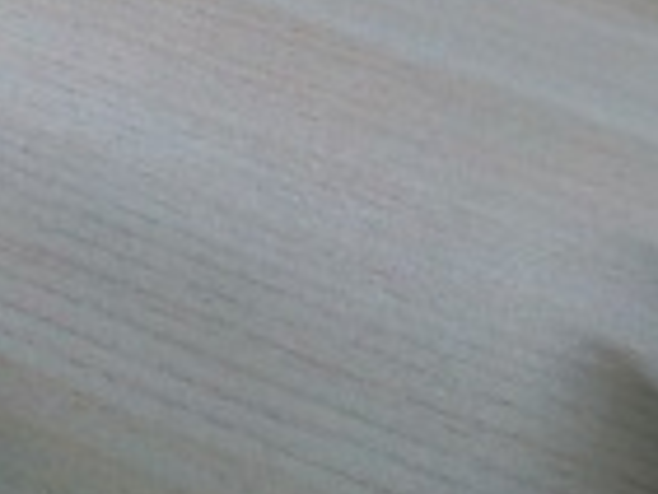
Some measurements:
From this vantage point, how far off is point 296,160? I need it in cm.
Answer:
11.4 cm, roughly.
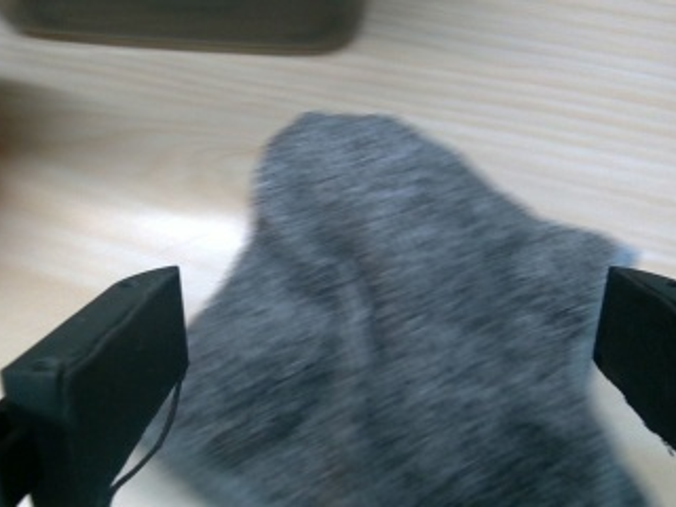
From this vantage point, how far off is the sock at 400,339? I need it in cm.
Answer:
15.3 cm, roughly.
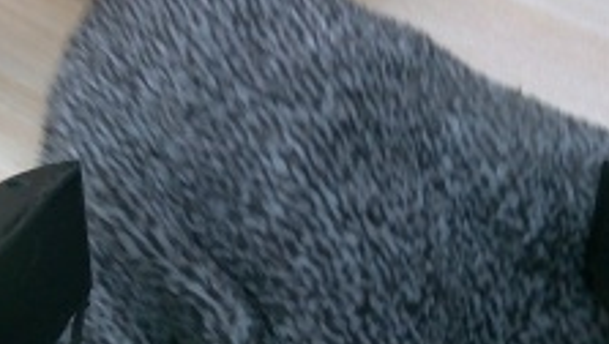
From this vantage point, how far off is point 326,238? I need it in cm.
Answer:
8.6 cm, roughly.
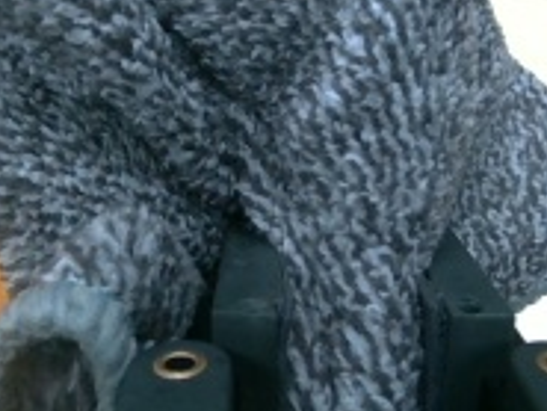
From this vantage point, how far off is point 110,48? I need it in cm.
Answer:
7.7 cm, roughly.
